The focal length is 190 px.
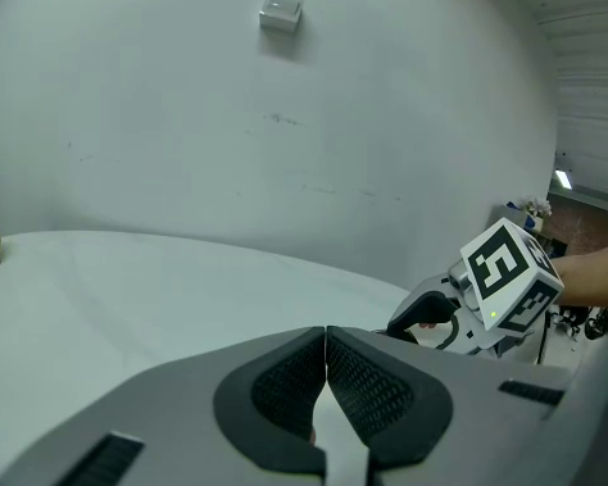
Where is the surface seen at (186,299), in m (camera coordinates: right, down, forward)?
(-0.182, 0.088, 0.277)

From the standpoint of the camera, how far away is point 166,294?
0.28m

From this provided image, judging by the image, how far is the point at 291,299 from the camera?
0.33 metres

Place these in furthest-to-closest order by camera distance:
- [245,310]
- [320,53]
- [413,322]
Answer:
1. [320,53]
2. [245,310]
3. [413,322]

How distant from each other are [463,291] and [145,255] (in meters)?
0.53

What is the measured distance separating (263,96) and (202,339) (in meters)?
0.48

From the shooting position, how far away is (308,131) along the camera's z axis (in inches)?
16.77

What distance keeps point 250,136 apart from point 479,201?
35.04 inches

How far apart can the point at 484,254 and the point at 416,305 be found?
0.12m

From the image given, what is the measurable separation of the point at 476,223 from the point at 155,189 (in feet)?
3.76

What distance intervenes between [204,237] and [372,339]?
1.599 feet

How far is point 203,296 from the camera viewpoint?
29.1 centimetres

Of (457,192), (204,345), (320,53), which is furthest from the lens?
(457,192)

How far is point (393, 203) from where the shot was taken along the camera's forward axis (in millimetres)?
541

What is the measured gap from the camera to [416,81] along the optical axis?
1.328 ft

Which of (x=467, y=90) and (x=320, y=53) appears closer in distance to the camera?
(x=320, y=53)

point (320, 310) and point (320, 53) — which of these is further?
point (320, 53)

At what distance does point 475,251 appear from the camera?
0.15m

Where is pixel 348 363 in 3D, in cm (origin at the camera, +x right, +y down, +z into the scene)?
(2.0, 5.7, 8.1)

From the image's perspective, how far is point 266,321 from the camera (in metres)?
0.27

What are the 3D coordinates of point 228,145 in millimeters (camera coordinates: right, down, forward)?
(-177, -222, 408)

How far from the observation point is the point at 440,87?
16.49 inches
